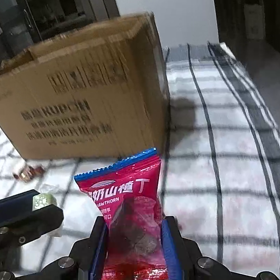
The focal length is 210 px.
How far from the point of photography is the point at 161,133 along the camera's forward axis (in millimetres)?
262

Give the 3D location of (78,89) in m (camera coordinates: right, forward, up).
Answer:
(-0.062, 0.207, 0.053)

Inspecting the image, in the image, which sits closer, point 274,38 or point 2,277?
point 2,277

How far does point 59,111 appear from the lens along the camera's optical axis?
233 millimetres

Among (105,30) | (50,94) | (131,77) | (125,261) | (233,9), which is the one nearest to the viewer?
(125,261)

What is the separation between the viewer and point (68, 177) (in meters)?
0.271

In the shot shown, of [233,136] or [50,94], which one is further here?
[233,136]

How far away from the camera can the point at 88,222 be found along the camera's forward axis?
21.1 centimetres

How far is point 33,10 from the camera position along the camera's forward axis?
2974 mm

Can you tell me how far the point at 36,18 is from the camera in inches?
119.91

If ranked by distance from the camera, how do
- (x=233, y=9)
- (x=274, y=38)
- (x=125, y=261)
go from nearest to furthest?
(x=125, y=261) < (x=274, y=38) < (x=233, y=9)

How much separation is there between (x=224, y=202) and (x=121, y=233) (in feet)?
0.409

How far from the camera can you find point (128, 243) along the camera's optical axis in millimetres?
111

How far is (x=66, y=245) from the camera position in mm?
193

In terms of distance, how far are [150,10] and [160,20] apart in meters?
0.092

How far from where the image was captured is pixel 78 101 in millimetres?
219

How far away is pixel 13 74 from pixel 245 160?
0.921 feet

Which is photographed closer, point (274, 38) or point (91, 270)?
point (91, 270)

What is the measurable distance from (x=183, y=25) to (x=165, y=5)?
6.91 inches

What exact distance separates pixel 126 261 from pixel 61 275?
0.056 metres

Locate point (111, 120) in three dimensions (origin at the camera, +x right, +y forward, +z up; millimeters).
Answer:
(-31, 230, 21)

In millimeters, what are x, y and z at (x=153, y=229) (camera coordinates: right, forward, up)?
(8, 111, -49)

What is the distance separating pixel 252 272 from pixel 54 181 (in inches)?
10.17
